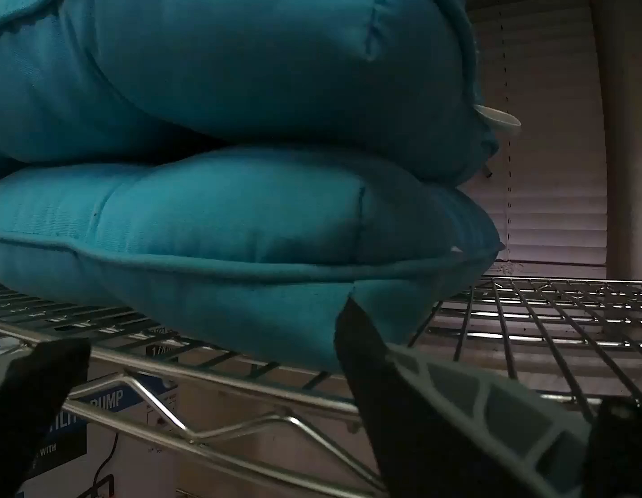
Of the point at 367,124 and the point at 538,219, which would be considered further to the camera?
the point at 538,219

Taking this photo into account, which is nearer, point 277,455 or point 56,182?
point 56,182

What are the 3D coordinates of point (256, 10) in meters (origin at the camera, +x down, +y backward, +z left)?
(-0.069, -0.119, 0.017)

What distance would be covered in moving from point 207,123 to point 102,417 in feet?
0.390

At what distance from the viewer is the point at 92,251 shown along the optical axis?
0.174 metres

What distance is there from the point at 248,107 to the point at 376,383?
10.1 cm

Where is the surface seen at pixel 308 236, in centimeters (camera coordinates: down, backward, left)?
(-0.4, -13.7, 0.3)

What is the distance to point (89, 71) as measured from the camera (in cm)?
16.6

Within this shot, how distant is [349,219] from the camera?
0.138m

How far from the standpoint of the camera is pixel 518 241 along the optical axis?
63.5cm

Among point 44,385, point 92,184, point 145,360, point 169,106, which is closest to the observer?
point 44,385

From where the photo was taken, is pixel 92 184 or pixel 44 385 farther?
pixel 92 184

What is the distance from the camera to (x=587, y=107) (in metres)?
0.595

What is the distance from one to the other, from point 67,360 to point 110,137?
14.8 cm

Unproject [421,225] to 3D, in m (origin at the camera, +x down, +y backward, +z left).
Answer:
(-0.008, -0.164, -0.036)

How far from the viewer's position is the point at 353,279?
0.140m

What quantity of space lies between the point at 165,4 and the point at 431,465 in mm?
146

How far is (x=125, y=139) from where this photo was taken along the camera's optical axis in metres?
0.207

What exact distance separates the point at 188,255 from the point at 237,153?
4.4 cm

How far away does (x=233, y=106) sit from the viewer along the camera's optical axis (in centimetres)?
15.0

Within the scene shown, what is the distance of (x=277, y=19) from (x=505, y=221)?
0.585 meters

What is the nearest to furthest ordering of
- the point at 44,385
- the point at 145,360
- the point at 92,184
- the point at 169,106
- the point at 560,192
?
the point at 44,385 → the point at 145,360 → the point at 169,106 → the point at 92,184 → the point at 560,192

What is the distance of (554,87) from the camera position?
606 mm
